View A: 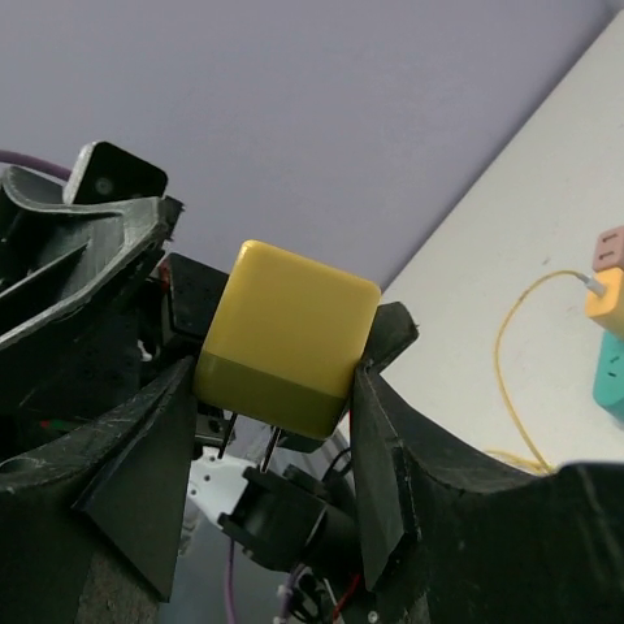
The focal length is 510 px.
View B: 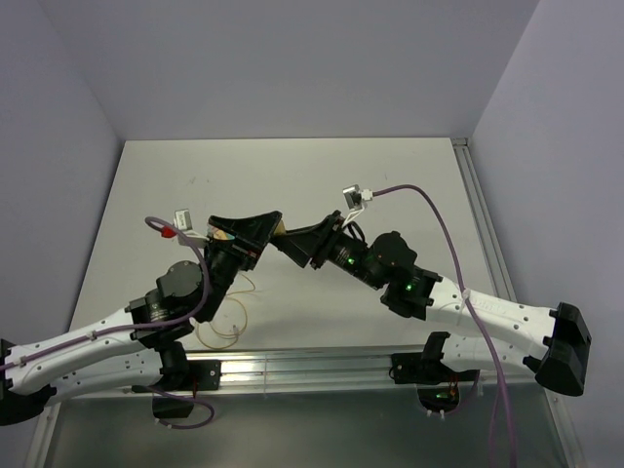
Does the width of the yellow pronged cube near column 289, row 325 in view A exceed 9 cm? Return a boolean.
false
